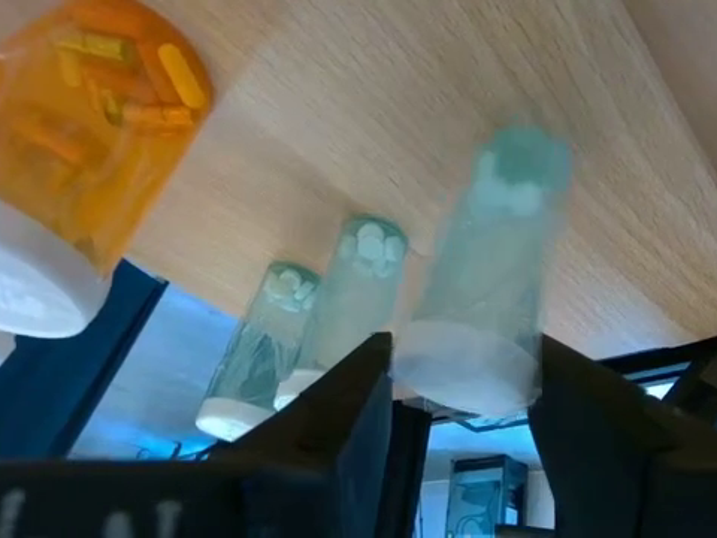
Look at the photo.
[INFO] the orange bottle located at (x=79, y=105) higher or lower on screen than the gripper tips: higher
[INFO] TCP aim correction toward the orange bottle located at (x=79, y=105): left by 8 cm and up by 5 cm
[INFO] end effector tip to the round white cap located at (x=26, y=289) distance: 9 cm
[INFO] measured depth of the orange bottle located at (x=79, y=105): 10 cm
